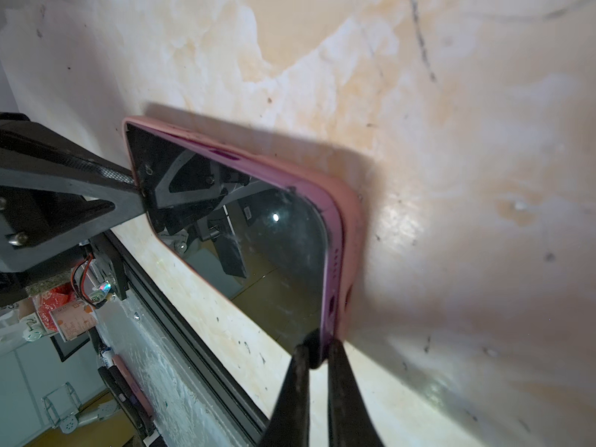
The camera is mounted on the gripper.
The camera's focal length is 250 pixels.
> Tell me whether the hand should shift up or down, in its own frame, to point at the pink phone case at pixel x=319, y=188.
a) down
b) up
b)
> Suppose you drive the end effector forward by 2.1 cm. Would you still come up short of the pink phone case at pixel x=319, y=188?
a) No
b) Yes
a)
